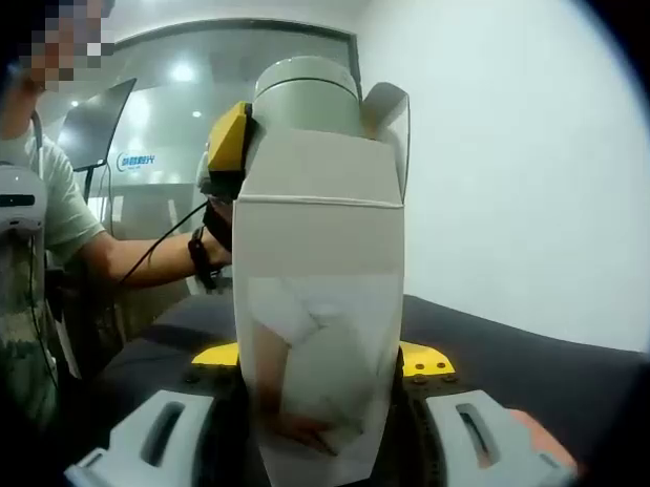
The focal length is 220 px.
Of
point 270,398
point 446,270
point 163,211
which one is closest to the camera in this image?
point 270,398

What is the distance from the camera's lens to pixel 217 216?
0.206 metres

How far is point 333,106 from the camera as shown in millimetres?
92

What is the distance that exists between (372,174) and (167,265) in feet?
0.950

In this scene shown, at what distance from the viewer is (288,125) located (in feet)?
0.287

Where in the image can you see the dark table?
(536, 360)

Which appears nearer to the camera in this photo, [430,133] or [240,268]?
[240,268]

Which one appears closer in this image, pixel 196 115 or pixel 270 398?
pixel 270 398

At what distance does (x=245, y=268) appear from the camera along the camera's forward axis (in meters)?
0.071

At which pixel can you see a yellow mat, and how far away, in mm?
[425, 360], 80 mm

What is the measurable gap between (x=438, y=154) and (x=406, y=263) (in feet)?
1.210

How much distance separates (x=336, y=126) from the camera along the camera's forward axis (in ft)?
0.301

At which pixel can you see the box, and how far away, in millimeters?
(319,327), 74 millimeters

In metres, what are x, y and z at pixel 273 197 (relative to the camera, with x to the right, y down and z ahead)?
(-0.018, -0.016, 0.073)

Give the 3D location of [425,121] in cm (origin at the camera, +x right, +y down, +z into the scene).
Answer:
(32.2, -39.0, 57.7)

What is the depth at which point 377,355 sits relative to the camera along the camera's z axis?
3.08 inches

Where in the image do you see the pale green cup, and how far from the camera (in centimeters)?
(305, 91), 9.0 centimeters

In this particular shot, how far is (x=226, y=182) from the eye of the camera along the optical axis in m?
0.126

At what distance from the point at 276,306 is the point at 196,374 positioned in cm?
4.6

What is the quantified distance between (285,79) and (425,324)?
46.6 cm

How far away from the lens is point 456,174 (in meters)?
0.491
